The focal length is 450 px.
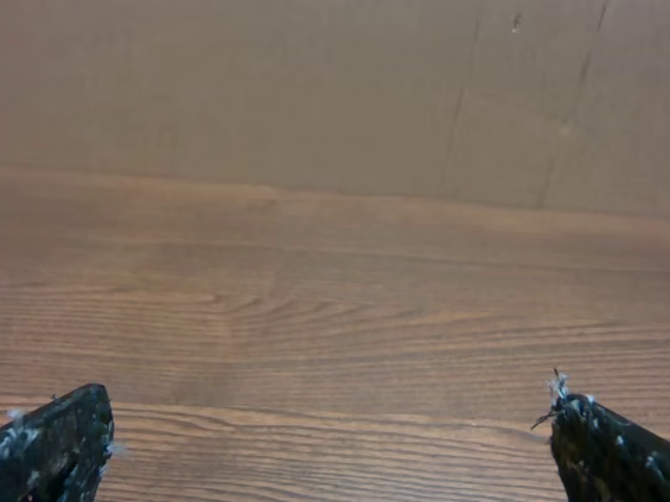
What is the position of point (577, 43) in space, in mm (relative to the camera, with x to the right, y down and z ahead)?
(290, -248, 536)

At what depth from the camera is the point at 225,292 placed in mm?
405

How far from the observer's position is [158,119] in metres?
0.582

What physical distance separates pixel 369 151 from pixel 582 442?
1.785ft

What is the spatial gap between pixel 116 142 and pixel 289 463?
0.498 m

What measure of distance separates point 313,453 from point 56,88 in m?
0.550

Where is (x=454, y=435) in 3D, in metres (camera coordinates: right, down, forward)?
(0.078, 0.120, 0.292)

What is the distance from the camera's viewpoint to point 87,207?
525 mm

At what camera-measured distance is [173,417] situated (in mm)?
287

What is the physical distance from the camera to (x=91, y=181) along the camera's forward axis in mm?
588

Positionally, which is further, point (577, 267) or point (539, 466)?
point (577, 267)

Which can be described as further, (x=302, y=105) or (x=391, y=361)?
(x=302, y=105)

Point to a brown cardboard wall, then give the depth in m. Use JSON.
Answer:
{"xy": [310, 84], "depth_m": 0.560}

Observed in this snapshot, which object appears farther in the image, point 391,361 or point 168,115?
point 168,115

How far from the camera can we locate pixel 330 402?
1.010 feet

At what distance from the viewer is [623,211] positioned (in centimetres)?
64.1

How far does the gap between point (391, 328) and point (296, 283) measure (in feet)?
0.328

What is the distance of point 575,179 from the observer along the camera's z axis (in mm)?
618
